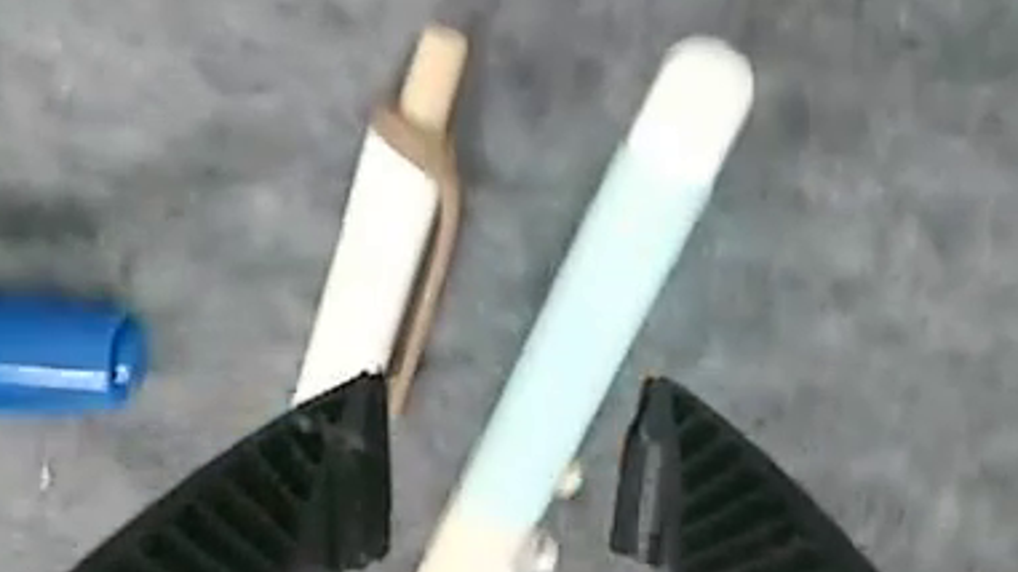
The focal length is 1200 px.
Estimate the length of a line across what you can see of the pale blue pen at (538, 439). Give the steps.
Actual size ~ 1.2 cm
Opposite edges: (492, 417), (574, 457)
Apparent size = sqrt((574 - 492)**2 + (457 - 417)**2) = 91 px
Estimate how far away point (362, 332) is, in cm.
15.1
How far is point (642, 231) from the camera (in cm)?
14.3
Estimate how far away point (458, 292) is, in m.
0.159
